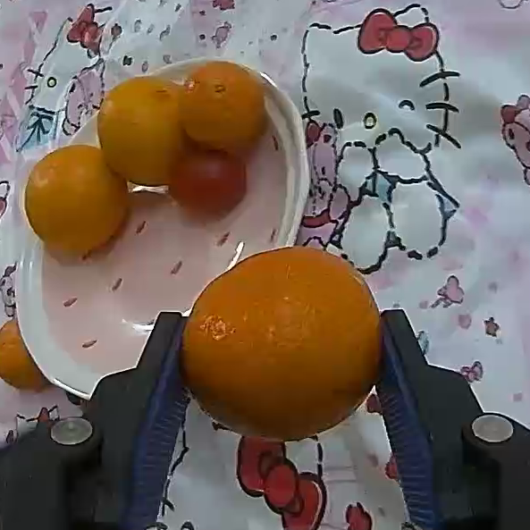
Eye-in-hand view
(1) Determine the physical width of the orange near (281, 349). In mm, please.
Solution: 39 mm
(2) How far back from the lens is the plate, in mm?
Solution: 295 mm
